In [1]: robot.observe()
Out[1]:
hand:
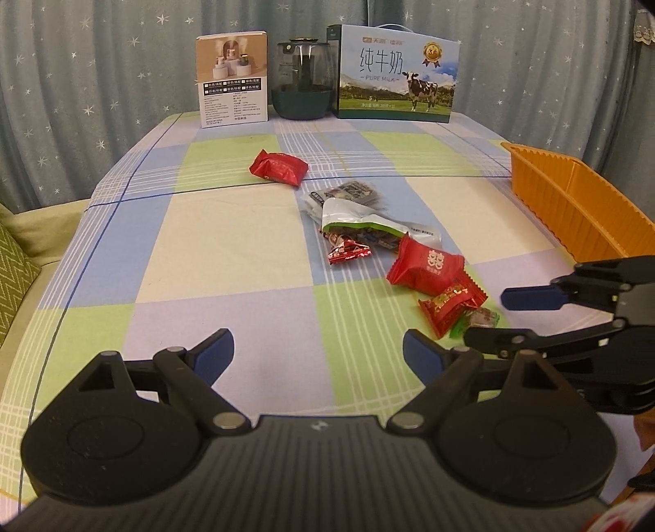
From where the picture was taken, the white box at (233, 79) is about 0.48 metres away.
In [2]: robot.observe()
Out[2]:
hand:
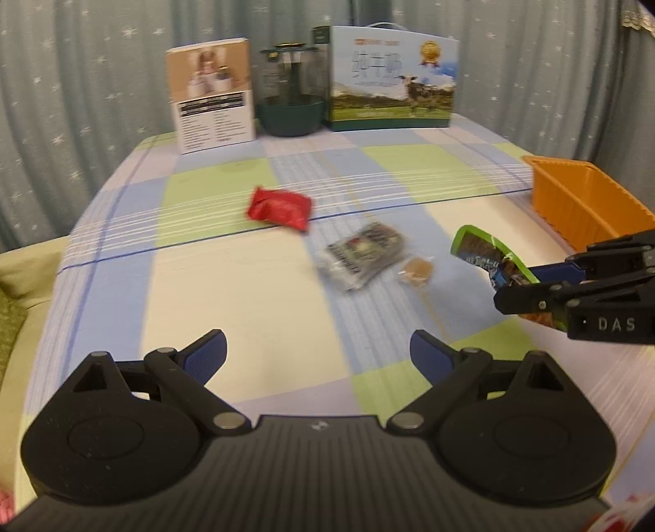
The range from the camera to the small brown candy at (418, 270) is 0.25 metres.
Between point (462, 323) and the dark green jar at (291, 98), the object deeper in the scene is the dark green jar at (291, 98).
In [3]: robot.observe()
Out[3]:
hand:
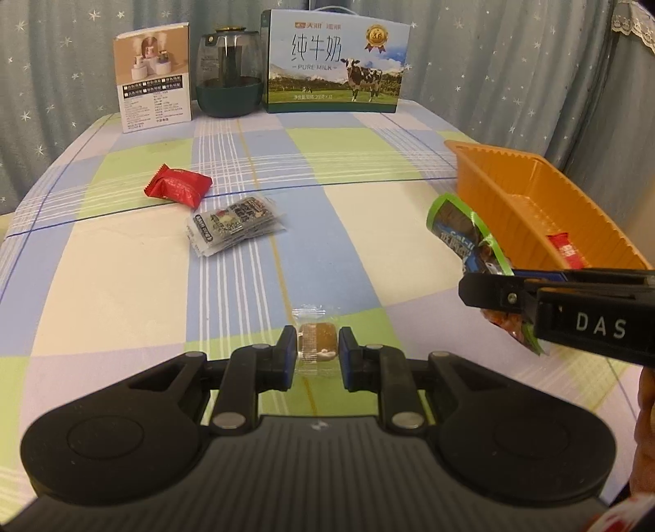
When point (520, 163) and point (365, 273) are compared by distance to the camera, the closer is point (365, 273).
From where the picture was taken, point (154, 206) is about 0.29 metres away.
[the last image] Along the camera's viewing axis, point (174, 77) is 0.41 metres out.
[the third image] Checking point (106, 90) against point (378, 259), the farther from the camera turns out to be point (106, 90).
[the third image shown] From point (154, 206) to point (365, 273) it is 0.23 metres.
